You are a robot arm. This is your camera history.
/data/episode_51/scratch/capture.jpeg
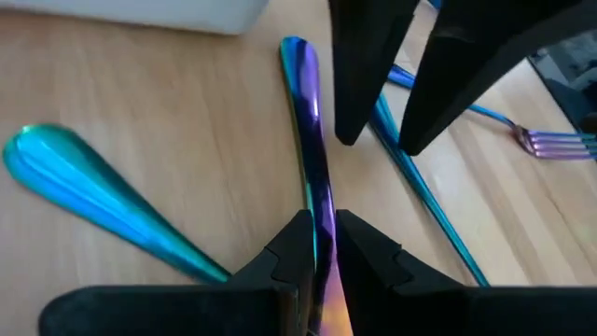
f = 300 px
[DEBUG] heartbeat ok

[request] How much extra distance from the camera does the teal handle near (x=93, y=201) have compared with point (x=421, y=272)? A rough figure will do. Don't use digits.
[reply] two centimetres
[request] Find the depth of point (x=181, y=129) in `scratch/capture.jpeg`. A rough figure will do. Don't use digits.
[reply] eleven centimetres
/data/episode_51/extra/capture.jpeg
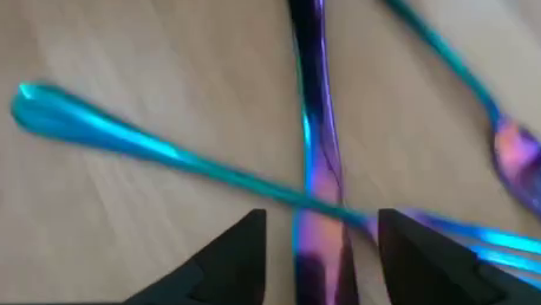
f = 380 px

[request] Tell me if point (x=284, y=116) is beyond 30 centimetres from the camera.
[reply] no
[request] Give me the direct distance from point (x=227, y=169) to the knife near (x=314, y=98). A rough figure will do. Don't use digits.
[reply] four centimetres
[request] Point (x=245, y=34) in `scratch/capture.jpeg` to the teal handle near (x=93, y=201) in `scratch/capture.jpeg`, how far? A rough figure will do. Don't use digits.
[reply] ten centimetres
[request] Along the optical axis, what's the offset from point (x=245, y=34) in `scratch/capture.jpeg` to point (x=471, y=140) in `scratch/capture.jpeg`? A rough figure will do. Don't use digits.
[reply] five centimetres
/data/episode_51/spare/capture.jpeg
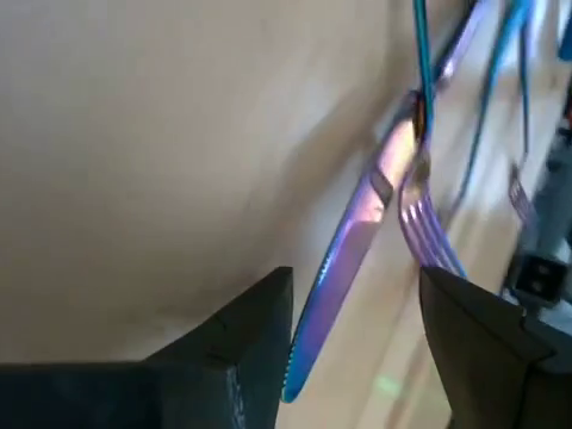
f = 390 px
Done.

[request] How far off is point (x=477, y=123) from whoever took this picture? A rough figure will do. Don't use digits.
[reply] twenty-two centimetres
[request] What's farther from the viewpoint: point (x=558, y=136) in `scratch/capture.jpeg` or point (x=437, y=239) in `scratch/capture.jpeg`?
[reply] point (x=558, y=136) in `scratch/capture.jpeg`
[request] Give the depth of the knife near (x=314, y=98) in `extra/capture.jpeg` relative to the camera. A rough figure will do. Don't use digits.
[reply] fourteen centimetres
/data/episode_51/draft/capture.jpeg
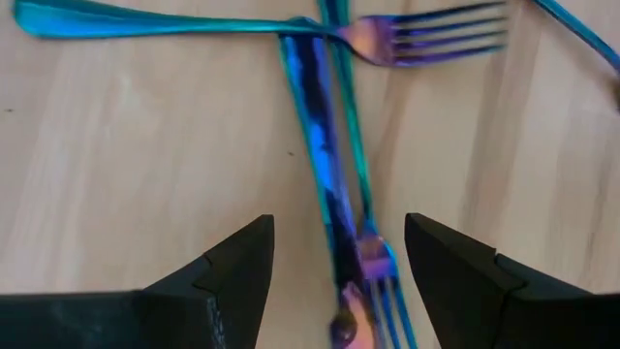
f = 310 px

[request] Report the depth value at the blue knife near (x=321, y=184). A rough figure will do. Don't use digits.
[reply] fourteen centimetres
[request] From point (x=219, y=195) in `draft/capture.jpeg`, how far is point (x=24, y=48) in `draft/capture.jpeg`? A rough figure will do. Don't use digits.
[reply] ten centimetres
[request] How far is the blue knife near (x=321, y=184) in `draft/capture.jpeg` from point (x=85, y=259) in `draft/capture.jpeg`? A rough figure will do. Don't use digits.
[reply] ten centimetres
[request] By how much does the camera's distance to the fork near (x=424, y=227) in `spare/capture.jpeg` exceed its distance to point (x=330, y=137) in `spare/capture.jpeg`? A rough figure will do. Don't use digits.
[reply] five centimetres
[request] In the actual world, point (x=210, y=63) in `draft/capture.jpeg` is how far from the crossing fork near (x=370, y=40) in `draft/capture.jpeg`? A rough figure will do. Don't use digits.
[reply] seven centimetres
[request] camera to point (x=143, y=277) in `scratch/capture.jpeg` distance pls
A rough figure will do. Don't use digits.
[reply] eight centimetres
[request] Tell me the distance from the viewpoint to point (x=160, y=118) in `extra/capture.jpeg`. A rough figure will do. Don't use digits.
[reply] fifteen centimetres
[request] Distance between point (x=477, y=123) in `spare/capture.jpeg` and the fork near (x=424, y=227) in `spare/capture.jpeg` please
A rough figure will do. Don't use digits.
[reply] nine centimetres
